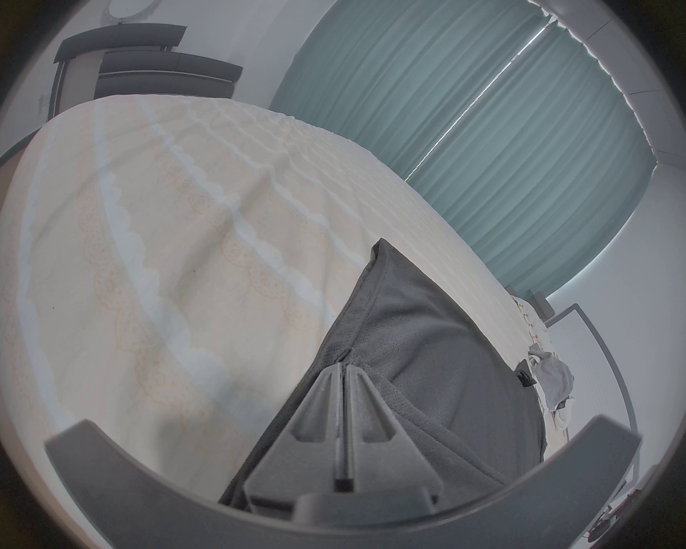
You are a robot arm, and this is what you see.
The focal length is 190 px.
I'd like to know the distance between pixel (403, 310) and pixel (317, 256). I need it in inches. Tell me briefly. 3.5 in
How far back from the lens is pixel (225, 425) in inches? Tell me briefly. 2.3 in or so.
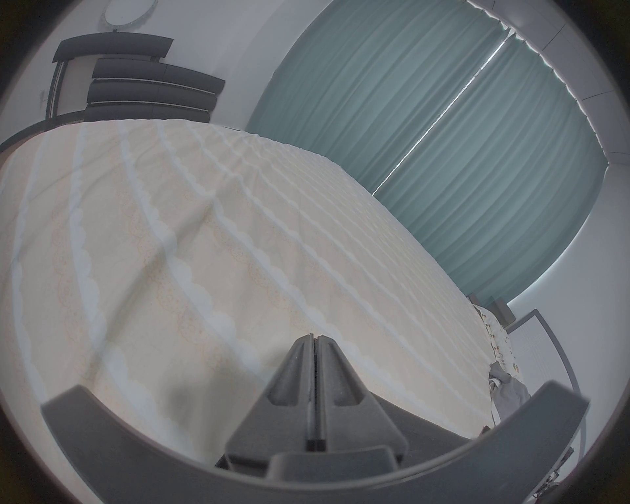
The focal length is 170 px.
I'd like to know the distance between pixel (398, 161) and pixel (459, 234). I need it in inches. Tell me briefly. 31.1 in
How far back from the lens is pixel (365, 143) in inches? Tell me briefly. 50.1 in or so.
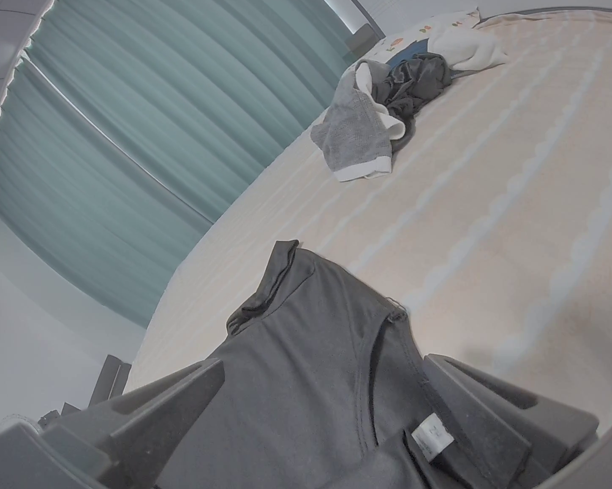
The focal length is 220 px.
I'd like to know the distance between pixel (437, 306) and pixel (255, 94). I need it in inches. Tell me briefly. 63.5 in
How far back from the lens is pixel (232, 82) in inches? Tell me briefly. 48.2 in or so.
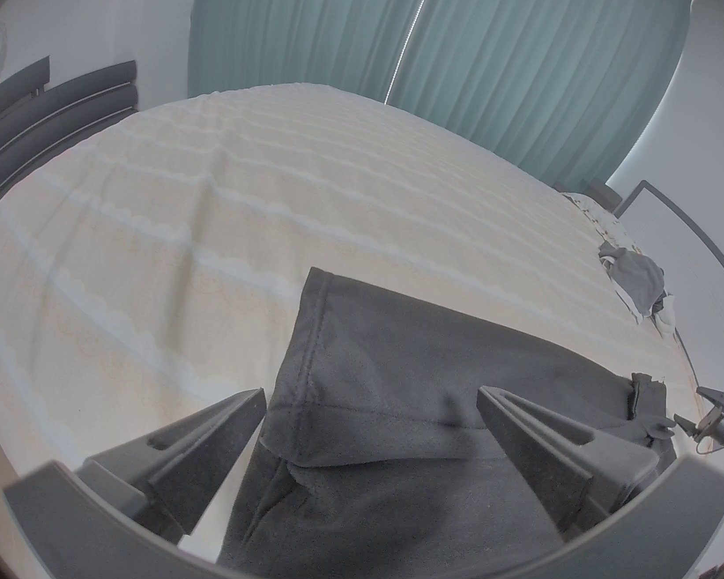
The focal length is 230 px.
I'd like to know the distance between pixel (250, 302) and pixel (222, 197). I need it in inches. Tell me briefly. 4.9 in
How far back from the lens is pixel (542, 329) in inches? Tell me briefly. 8.0 in or so.
